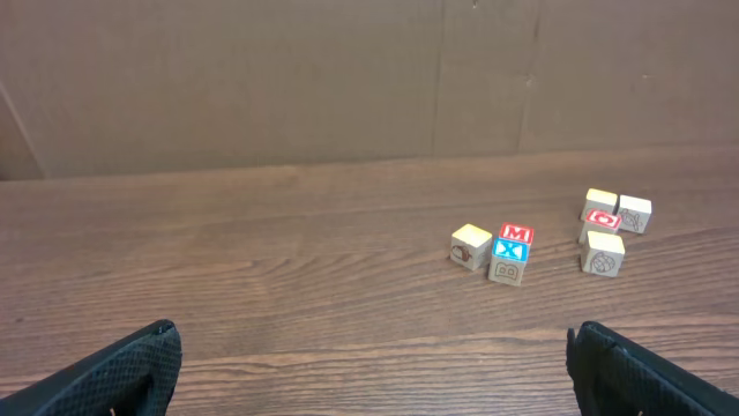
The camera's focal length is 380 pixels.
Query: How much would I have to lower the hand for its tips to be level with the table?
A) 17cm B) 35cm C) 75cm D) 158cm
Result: A
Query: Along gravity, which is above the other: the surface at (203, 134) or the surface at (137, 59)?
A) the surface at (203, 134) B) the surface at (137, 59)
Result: B
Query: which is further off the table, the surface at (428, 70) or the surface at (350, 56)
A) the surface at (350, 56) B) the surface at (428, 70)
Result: A
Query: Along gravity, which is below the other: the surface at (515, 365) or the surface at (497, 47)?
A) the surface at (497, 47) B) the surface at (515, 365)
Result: B
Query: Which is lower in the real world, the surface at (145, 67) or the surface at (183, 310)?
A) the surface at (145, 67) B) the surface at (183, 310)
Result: B
